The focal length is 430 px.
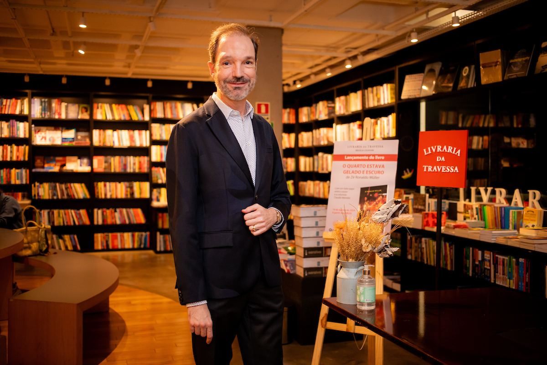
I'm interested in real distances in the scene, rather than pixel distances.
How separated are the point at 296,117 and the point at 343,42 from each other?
2.95 m

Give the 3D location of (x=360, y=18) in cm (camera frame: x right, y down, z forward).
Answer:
(92, -174, 457)

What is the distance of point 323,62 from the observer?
21.3 feet

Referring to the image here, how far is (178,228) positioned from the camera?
1.30m

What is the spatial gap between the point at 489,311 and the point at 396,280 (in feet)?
11.7

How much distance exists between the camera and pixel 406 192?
5.21 metres

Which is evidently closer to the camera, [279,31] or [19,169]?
[279,31]

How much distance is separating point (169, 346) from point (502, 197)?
3136 millimetres

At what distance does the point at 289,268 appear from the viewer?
3393 mm

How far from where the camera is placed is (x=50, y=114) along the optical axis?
7.26 metres

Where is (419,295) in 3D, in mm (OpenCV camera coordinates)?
(601, 466, 1780)

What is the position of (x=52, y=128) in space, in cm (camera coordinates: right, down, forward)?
(-379, -92, 738)

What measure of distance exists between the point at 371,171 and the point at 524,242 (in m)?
1.39

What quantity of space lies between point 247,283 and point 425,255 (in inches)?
142

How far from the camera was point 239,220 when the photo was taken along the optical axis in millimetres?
1381

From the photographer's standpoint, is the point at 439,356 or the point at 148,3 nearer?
the point at 439,356

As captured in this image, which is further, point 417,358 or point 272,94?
point 272,94

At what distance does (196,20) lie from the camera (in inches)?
183

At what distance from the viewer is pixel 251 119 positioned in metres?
1.57

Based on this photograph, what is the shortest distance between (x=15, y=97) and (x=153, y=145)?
7.87 ft

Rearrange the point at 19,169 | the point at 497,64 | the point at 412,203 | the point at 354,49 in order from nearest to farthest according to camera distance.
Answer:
the point at 497,64 → the point at 412,203 → the point at 354,49 → the point at 19,169

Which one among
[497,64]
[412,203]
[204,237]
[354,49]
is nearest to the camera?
[204,237]

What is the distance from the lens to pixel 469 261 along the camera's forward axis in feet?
13.0
